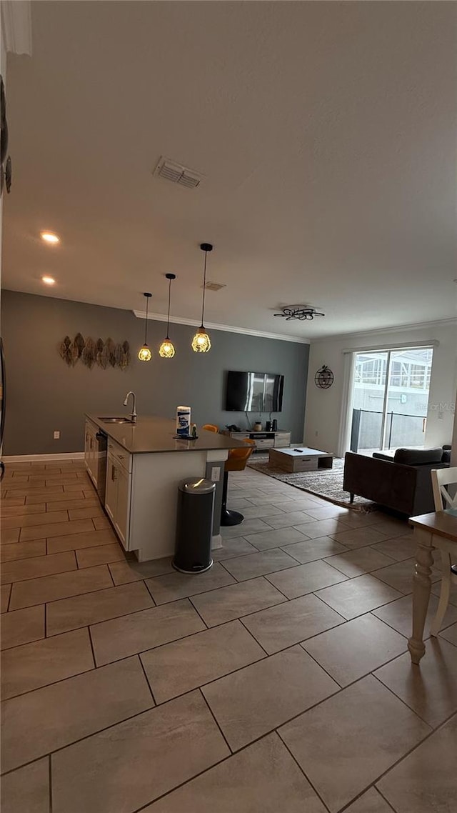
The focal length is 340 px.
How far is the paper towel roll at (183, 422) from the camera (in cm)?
312.9
